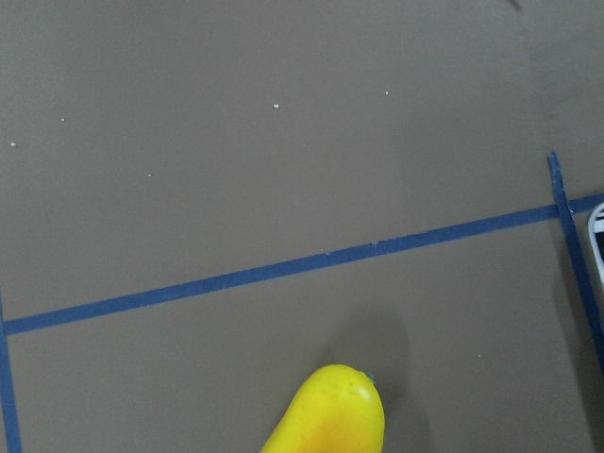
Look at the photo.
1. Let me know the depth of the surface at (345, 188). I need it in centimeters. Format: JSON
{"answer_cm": 32.1}
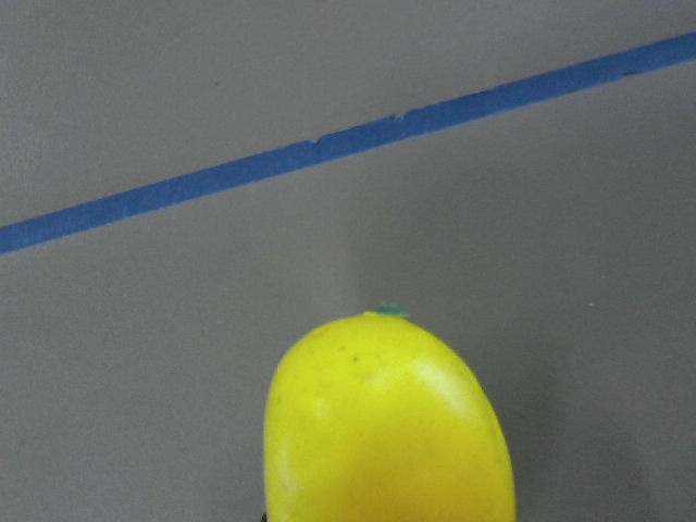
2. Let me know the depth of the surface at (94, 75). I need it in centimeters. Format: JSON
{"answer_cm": 19.1}
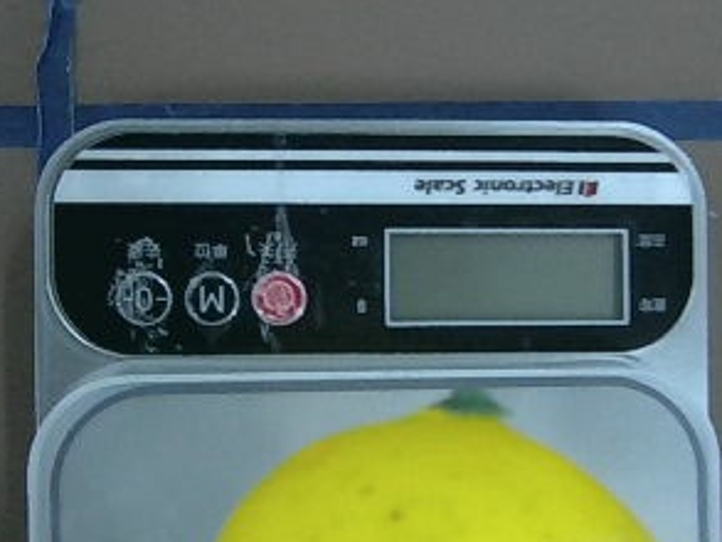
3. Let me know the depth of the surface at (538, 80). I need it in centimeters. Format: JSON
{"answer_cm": 27.5}
